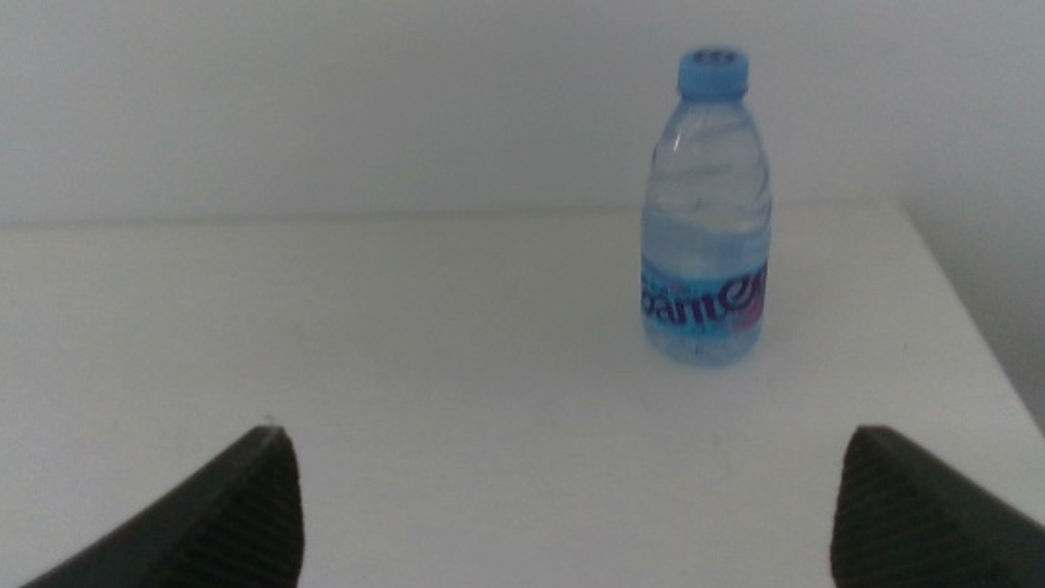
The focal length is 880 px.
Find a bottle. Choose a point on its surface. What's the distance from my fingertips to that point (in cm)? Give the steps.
Where the fingertips would meet: at (563, 500), depth ≈ 11.9 cm
Bottle: at (710, 202), depth ≈ 42.1 cm
Ahead = object depth - fingertip depth = 42.1 - 11.9 = 30.2 cm
Right of the fingertips ≈ 8.9 cm
Down from the fingertips ≈ -6.1 cm
Total distance = √(ahead² + right² + down²) = √(30.2² + 8.9² + (-6.1)²) = 32.1 cm
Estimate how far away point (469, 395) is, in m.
0.462
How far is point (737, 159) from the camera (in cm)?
41.5
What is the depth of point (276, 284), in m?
0.564
